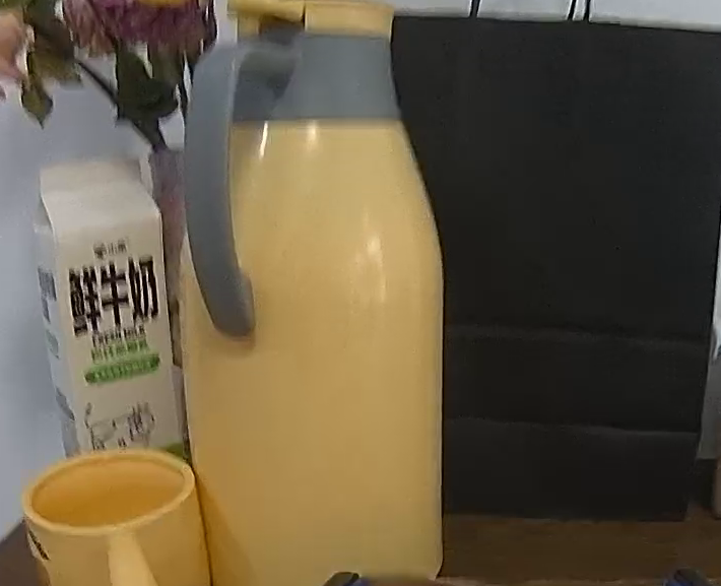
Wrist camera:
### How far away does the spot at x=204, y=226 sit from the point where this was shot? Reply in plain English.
Roughly 12.1 inches.

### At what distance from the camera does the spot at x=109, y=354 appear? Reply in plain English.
Around 18.1 inches.

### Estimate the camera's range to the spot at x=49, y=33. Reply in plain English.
I'd estimate 18.9 inches.

